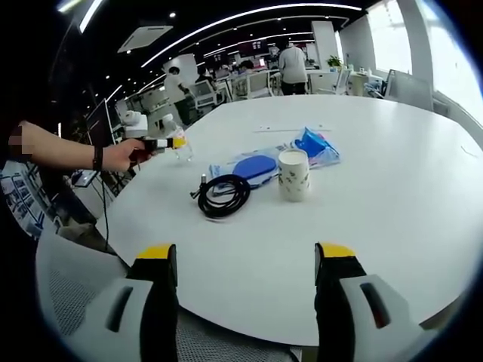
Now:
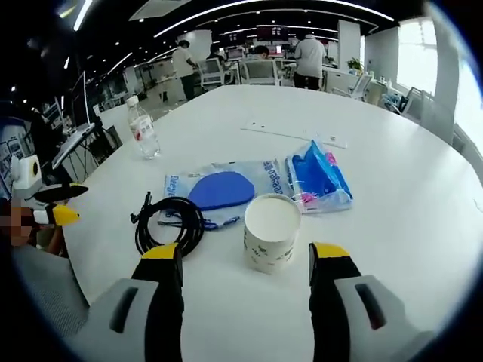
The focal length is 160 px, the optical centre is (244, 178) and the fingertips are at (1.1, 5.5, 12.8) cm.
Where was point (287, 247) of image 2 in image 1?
[305, 171]
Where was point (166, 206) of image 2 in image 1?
[217, 182]
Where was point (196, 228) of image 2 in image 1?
[244, 190]
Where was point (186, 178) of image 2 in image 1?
[225, 165]
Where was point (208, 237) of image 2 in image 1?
[253, 193]
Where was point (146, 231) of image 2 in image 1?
[207, 199]
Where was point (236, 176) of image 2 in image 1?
[261, 157]
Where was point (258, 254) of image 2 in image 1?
[290, 180]
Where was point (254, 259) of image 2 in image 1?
[288, 188]
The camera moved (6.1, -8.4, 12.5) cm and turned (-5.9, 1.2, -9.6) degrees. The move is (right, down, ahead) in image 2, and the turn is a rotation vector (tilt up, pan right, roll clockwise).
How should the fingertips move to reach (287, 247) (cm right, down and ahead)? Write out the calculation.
In image 1: (305, 171)
Lens distortion: too large to triangulate
Depth ≈ 13.6 cm
Right of the camera ≈ 4.1 cm
Down from the camera ≈ 6.5 cm
From the fingertips = (right, down, depth) − fingertips = (4.1, 6.5, 13.6) − (1.1, 5.5, 12.8) = (3.0, 1.0, 0.8) cm
Between the fingers? maybe
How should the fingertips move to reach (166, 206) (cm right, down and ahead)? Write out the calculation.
In image 1: (217, 182)
Lens distortion: too large to triangulate
Depth ≈ 22.8 cm
Right of the camera ≈ -12.3 cm
Down from the camera ≈ 4.4 cm
From the fingertips = (right, down, depth) − fingertips = (-12.3, 4.4, 22.8) − (1.1, 5.5, 12.8) = (-13.4, -1.1, 10.0) cm
Between the fingers? no
